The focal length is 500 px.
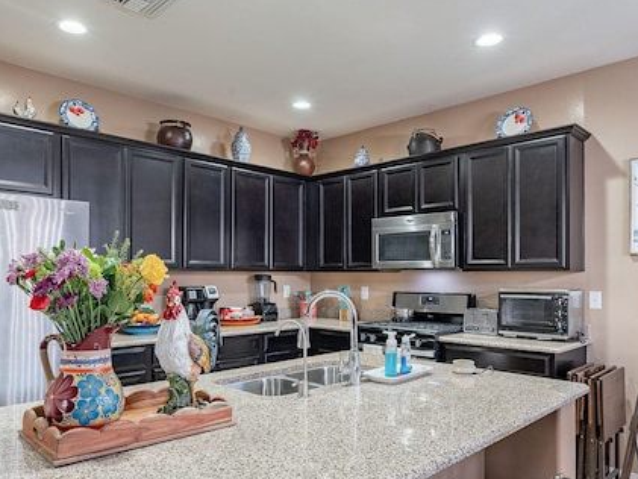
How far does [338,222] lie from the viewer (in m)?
4.76

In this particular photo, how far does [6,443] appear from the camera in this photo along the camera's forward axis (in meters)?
1.26

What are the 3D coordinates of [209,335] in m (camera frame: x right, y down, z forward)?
(-0.41, 0.36, 1.85)

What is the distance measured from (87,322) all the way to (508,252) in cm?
308

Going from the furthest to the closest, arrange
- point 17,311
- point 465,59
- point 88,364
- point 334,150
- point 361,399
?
point 334,150, point 465,59, point 17,311, point 361,399, point 88,364

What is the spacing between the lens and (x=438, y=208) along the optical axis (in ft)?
13.2

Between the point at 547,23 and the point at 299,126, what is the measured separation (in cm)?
250

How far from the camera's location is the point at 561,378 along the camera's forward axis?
10.0 feet

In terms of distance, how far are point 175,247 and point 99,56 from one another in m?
1.41

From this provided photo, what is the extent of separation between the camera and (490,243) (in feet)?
12.2

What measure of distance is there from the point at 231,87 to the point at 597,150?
2.68 metres

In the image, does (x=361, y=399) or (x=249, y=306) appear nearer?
(x=361, y=399)

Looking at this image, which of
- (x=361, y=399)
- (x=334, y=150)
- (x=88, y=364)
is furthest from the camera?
(x=334, y=150)

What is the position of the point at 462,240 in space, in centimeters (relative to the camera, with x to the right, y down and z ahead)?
(112, 1, 391)

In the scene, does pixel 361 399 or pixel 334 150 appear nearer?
pixel 361 399

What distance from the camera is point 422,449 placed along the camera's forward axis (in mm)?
1229

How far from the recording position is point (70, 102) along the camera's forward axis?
11.6ft

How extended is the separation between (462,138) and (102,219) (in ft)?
9.47

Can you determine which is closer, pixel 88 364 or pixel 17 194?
pixel 88 364

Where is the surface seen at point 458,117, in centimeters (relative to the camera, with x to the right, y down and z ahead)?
(116, -101, 428)

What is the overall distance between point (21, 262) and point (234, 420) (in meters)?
0.72

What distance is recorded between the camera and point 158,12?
9.18 ft

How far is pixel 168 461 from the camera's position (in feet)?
3.78
